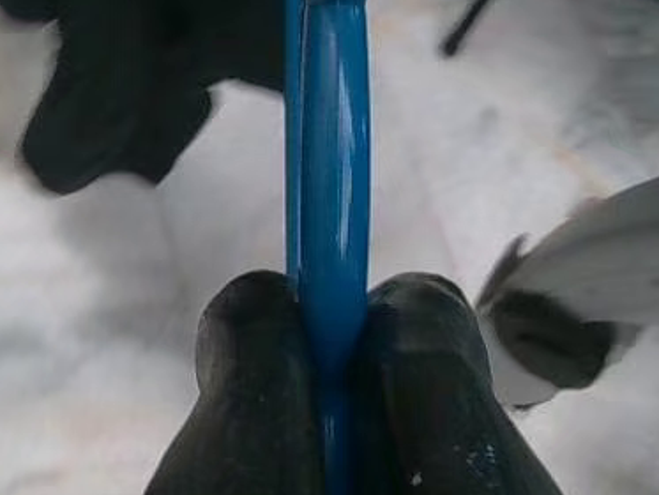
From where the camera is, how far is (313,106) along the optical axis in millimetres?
84

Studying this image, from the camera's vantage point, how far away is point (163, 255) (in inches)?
29.52

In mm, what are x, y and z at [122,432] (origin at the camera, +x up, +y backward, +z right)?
(-186, -684, -208)

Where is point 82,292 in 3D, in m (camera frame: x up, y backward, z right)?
(-0.047, -0.717, -0.259)

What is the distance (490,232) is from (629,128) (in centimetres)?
25.0

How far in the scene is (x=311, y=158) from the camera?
0.281 ft

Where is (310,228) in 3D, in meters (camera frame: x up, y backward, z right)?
(0.002, -0.085, -0.002)

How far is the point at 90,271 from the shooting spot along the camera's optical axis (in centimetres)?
72.6

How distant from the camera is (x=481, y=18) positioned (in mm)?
939

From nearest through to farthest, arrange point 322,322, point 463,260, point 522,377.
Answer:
point 322,322 < point 522,377 < point 463,260

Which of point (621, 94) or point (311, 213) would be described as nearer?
point (311, 213)

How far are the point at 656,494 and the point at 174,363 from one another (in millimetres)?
563

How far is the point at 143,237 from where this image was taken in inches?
29.56

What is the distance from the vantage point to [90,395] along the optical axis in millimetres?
688

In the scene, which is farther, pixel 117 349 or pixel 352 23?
pixel 117 349

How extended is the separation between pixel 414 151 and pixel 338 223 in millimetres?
793

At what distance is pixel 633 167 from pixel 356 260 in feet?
3.03

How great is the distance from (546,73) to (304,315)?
36.42 inches

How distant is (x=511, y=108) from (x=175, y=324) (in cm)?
49.7

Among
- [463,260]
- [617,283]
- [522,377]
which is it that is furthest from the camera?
[463,260]

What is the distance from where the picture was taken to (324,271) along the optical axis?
0.274 feet

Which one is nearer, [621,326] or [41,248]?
[621,326]

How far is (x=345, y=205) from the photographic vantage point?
0.09 meters
